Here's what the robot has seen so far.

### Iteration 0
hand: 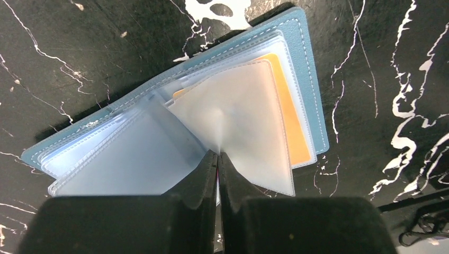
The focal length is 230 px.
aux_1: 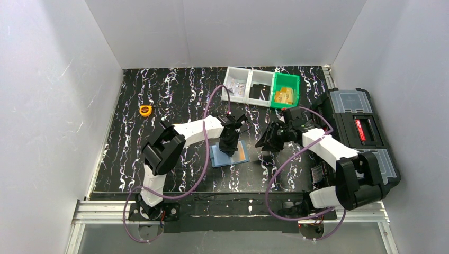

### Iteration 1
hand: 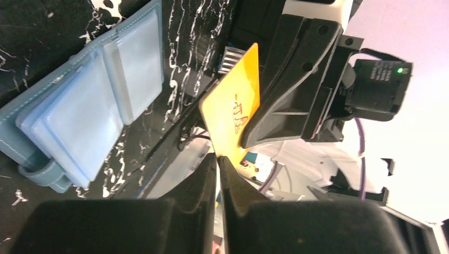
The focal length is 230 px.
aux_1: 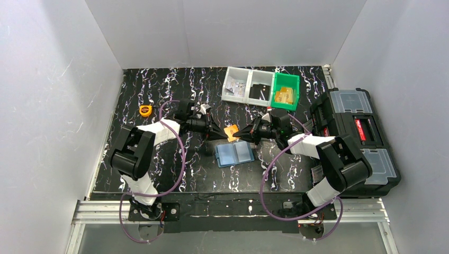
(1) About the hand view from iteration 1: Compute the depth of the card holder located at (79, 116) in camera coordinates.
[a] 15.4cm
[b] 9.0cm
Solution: a
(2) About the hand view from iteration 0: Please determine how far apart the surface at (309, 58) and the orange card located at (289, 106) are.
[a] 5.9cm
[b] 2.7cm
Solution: b
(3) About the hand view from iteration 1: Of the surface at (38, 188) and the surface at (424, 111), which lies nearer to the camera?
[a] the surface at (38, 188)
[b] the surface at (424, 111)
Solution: a
